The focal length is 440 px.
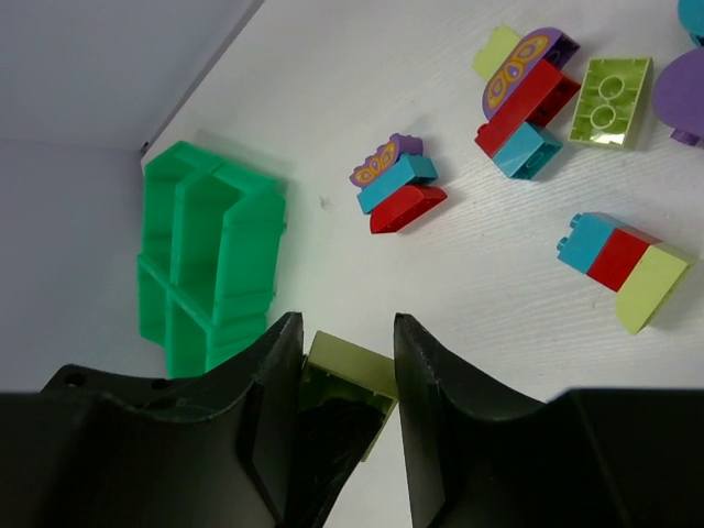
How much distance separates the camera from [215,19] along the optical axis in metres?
0.576

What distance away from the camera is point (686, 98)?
0.209m

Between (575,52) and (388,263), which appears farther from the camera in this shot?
(388,263)

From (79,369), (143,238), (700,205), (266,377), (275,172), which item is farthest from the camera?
(143,238)

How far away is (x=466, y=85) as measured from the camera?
327mm

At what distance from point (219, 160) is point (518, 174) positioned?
14.91 inches

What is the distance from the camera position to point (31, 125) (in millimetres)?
709

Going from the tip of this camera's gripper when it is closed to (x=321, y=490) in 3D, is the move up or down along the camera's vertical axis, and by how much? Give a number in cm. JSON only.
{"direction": "down", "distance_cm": 5.3}

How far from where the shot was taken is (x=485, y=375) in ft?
0.297

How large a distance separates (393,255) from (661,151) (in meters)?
0.212

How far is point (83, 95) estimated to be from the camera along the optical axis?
0.666 meters

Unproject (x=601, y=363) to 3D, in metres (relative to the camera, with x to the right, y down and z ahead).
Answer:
(0.162, 0.065, 0.276)

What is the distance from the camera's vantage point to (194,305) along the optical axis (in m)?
0.525

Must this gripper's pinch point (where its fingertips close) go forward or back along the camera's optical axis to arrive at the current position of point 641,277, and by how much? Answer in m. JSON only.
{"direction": "forward", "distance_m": 0.080}

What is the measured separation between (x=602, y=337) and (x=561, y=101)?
15.2 centimetres

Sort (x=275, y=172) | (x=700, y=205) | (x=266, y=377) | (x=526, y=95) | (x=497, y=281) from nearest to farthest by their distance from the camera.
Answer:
1. (x=266, y=377)
2. (x=700, y=205)
3. (x=526, y=95)
4. (x=497, y=281)
5. (x=275, y=172)

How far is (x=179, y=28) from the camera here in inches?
22.71

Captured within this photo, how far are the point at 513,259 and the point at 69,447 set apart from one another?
0.313 metres

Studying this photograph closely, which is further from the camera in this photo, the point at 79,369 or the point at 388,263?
the point at 388,263

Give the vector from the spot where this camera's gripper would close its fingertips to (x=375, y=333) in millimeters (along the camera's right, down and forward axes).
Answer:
(26, 48, 269)

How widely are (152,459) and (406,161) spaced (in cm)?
31.3

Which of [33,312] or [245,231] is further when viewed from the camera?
[33,312]

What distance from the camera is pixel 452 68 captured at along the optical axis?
33.5 centimetres

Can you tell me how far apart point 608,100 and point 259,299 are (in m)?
0.405

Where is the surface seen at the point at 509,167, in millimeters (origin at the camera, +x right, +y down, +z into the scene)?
(104, -61, 278)

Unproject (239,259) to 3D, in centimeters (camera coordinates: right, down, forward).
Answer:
(-12.1, -0.4, 48.2)

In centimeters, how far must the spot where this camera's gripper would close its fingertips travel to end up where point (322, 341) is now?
1.1
